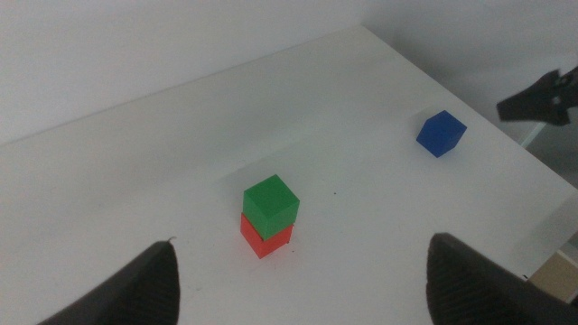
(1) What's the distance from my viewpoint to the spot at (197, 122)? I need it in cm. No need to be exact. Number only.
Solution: 70
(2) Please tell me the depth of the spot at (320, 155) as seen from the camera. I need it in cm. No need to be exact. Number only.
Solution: 68
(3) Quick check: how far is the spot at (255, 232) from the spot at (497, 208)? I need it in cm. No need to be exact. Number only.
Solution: 39
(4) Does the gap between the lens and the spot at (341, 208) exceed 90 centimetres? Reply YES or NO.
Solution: NO
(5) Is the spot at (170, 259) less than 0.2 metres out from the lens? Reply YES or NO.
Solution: YES
